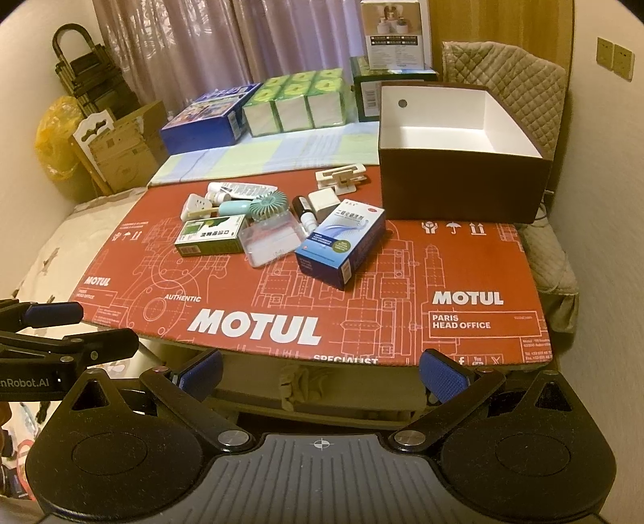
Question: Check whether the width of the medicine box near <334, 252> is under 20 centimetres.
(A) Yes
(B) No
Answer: A

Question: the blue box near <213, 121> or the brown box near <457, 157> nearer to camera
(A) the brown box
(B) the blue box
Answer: A

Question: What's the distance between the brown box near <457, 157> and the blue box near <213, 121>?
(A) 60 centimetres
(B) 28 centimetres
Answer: A

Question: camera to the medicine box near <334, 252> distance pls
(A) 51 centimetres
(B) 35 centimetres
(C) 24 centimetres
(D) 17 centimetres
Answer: B

